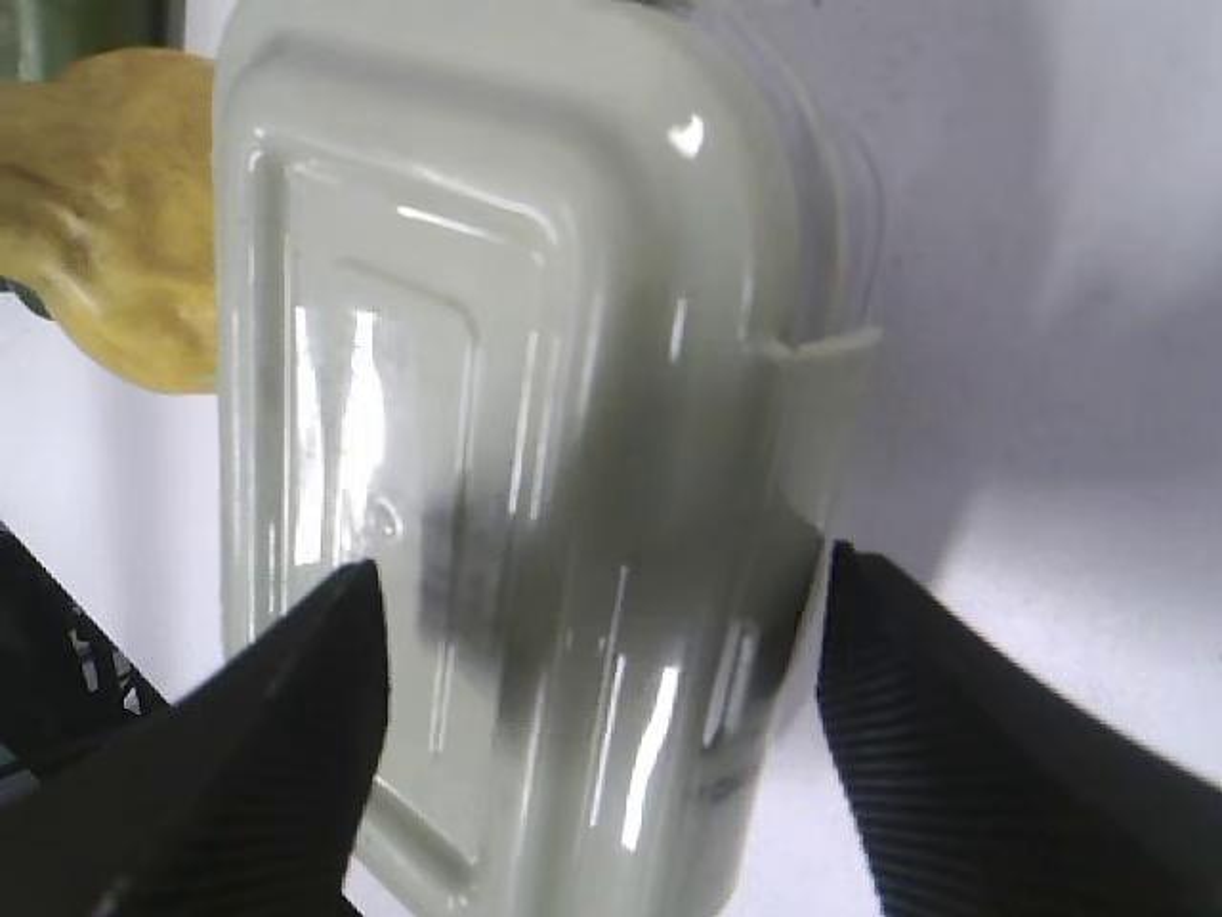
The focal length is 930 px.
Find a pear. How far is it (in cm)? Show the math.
Location: (115, 213)
Opposite edges: (108, 52), (108, 367)
Size in pixels = 367 - 52 = 315 px
Physical size ≈ 6.7 cm
Distance from the camera = focal length × physical size / size in pixels = 930 × 6.7 / 315 = 19.8 cm
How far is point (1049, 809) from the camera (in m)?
0.068
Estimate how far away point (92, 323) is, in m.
0.195
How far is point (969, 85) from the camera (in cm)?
12.9
